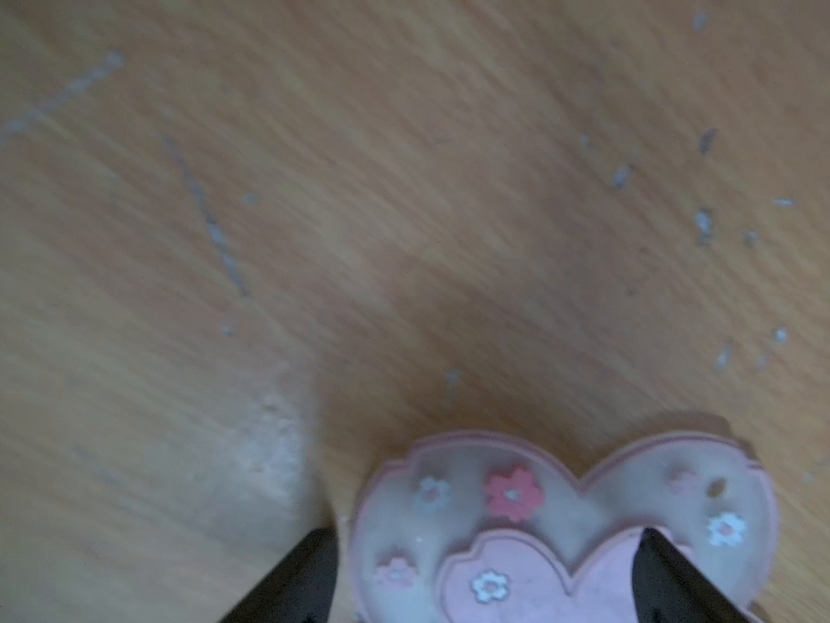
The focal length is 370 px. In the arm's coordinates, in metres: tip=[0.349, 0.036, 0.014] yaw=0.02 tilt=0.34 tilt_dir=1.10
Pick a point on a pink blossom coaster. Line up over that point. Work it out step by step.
Pink blossom coaster: pixel (491, 547)
Spot straight below the gripper: (463, 520)
Gap right in the image ≈ 0.008 m
Gap up in the image ≈ -0.008 m
Image right, in the arm's axes = (cos(yaw), sin(yaw)) = (cos(0.02), sin(0.02)) = (1.000, 0.020)
Image up, in the arm's axes = (-sin(yaw), cos(yaw)) = (-0.020, 1.000)
Move = gap right · image right + gap up · image up = 0.008 · (1.000, 0.020) + (-0.008) · (-0.020, 1.000) = (0.008, -0.008) m
Target = tip + move = (0.349, 0.036) + (0.008, -0.008) = (0.357, 0.028) m
Length of the move = √(0.008² + (-0.008)²) = 0.011 m
Lined up already (within 0.02 m)? 0.011 < 0.02, so yes
